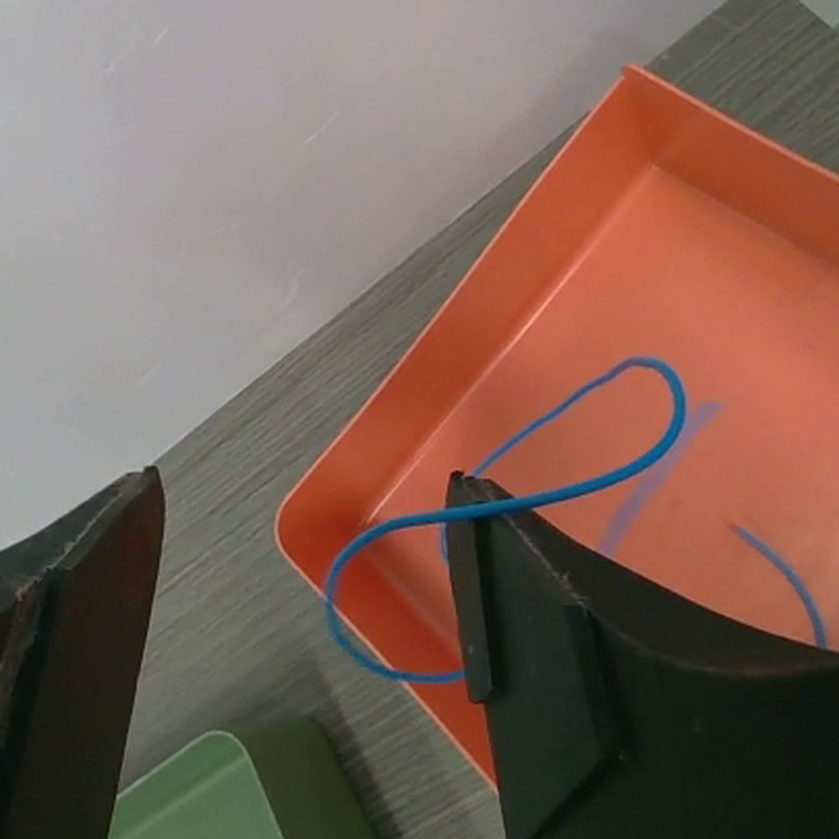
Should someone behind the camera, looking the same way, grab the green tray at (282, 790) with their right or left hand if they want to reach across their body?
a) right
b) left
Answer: a
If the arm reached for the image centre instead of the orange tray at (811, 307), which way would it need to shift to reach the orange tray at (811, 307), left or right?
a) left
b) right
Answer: b
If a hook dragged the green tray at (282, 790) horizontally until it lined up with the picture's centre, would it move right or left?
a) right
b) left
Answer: a
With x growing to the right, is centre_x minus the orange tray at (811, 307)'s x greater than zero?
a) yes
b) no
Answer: b
